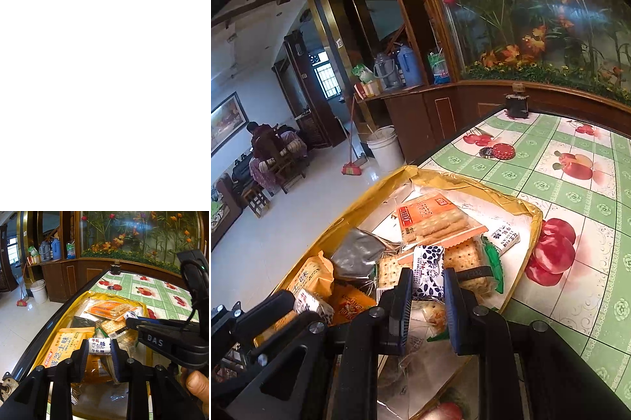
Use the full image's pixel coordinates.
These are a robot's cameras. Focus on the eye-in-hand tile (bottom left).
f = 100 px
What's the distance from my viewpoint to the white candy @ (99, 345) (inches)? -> 4.7 inches.
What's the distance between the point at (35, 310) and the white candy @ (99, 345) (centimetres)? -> 176.3 centimetres.
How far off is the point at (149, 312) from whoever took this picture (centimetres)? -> 30.3 centimetres.
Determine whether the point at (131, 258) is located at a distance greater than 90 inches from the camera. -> No.
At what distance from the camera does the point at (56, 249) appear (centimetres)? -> 110.4 centimetres.
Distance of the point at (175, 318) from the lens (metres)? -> 0.286 metres.
